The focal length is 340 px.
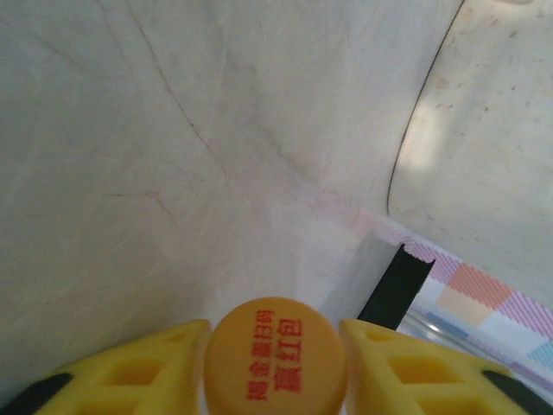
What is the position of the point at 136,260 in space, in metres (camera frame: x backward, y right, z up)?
(-0.067, -0.027, -0.010)

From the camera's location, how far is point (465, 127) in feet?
0.565

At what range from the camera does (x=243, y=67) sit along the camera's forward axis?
0.218 ft

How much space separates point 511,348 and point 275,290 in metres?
0.737

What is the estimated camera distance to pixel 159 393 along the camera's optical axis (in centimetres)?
5.7

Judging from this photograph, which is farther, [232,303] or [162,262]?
[232,303]

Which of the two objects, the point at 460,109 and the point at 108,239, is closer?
the point at 108,239

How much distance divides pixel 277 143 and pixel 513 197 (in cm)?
14.5

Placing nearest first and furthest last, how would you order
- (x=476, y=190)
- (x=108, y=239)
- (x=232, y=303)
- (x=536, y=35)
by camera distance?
1. (x=108, y=239)
2. (x=232, y=303)
3. (x=536, y=35)
4. (x=476, y=190)

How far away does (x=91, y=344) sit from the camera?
0.067 meters

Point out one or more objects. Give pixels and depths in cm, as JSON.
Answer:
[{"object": "orange cap", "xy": [276, 367], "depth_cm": 6.7}]

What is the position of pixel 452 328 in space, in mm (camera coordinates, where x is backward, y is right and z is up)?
(-739, 398, -265)

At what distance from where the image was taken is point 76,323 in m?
0.062

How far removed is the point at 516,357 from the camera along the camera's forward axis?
665mm

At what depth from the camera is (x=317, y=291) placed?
196 millimetres

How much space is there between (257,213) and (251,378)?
0.045 m

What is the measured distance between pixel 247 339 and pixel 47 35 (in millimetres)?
61

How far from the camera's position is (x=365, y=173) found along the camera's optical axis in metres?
0.166
